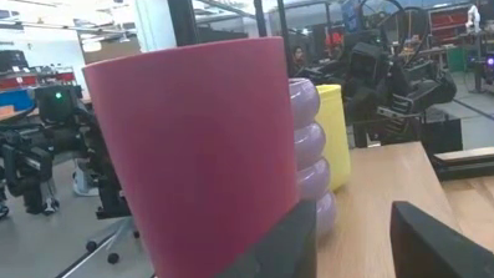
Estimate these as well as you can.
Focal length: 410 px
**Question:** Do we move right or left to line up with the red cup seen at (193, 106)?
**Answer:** left

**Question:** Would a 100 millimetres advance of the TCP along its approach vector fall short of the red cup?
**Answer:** No

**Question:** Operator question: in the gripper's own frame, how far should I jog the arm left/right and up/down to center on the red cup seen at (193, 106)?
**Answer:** Left by 52 millimetres; up by 22 millimetres

